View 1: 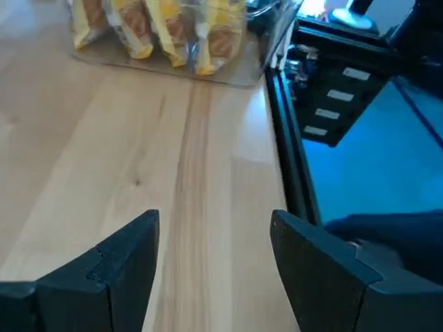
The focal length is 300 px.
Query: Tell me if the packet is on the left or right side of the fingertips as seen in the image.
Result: left
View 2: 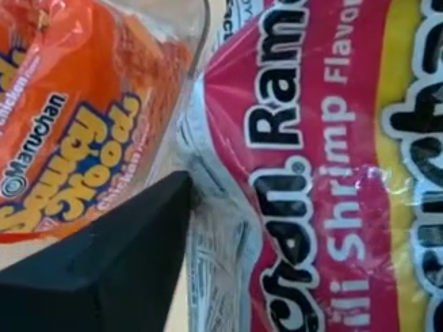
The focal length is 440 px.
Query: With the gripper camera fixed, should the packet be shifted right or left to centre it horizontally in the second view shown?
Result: left
